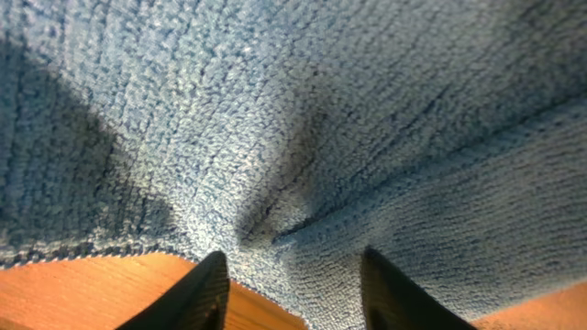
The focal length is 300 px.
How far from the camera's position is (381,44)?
72mm

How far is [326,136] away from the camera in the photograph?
84mm

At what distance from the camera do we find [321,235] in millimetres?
100

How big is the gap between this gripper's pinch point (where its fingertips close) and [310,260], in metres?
0.014

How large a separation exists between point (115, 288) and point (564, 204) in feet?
0.565

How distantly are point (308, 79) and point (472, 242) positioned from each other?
76 millimetres

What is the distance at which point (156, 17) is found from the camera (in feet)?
0.227

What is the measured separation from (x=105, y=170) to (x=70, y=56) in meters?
0.031

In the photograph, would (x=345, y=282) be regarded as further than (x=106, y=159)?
Yes

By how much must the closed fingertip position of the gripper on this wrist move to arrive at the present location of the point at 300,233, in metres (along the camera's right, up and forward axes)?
(0.003, 0.011, 0.007)

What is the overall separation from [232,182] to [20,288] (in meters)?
0.131

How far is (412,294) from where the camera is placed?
0.210 ft

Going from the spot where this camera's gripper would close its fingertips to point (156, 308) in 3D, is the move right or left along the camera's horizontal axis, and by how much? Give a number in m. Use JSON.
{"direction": "left", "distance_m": 0.027}

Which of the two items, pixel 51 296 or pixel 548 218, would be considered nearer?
pixel 548 218

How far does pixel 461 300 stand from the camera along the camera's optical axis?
0.358 ft

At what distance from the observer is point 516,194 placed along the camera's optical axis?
8.7 centimetres

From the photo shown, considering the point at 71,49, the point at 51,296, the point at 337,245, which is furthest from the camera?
the point at 51,296

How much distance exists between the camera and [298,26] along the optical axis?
0.070m

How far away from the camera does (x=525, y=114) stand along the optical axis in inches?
3.01

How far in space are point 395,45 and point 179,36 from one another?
5.2 cm

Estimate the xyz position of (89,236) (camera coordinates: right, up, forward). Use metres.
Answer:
(-0.059, -0.021, 0.086)

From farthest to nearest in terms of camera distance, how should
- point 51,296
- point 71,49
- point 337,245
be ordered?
point 51,296, point 337,245, point 71,49

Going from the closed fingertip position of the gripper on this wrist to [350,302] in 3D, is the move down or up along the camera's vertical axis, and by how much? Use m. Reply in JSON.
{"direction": "down", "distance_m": 0.019}

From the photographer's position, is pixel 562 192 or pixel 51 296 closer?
pixel 562 192

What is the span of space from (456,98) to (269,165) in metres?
0.054

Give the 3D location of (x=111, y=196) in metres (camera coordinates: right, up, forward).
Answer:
(-0.054, -0.010, 0.089)

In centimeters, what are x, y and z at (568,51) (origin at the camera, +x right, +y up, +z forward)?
(6.5, 2.6, 6.9)
